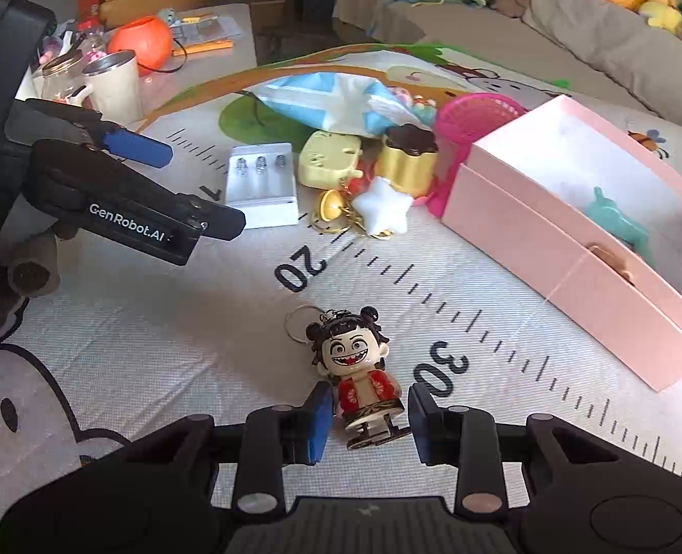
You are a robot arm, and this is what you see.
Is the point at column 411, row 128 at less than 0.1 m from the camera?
No.

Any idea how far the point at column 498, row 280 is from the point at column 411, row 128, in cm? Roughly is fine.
Close to 12 cm.

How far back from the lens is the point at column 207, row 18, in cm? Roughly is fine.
98 cm.

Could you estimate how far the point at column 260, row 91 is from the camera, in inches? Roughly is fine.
Somewhere near 11 in.

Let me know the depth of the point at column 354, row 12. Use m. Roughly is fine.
I'd say 1.43 m.

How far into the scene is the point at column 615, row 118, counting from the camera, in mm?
Depth: 463 mm.

